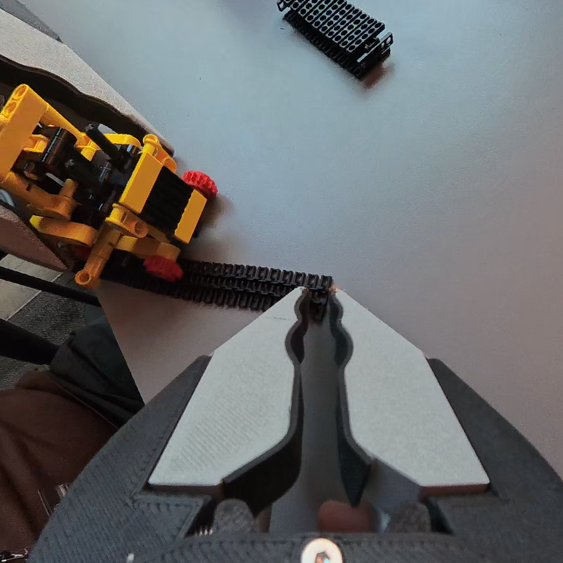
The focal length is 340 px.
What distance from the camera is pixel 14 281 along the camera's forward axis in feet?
3.064

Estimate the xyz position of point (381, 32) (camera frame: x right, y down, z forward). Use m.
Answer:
(0.055, -0.128, 0.194)

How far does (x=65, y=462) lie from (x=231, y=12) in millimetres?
336

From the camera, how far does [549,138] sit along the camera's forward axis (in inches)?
5.60

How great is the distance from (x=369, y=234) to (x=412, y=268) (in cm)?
2.6

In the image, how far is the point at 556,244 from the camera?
0.415ft

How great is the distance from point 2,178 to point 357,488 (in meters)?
0.163

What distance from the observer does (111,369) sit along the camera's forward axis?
1.186 feet

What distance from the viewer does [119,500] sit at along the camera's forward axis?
6.0cm

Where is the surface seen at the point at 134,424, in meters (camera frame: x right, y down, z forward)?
(-0.031, 0.032, 0.076)

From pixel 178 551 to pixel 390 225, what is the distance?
0.142 meters

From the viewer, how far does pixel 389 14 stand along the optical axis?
0.197 metres

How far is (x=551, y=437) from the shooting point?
105 millimetres

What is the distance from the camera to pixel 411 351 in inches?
3.65

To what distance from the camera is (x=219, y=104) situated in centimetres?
22.1

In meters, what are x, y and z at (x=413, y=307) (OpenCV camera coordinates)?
(0.057, 0.012, 0.139)
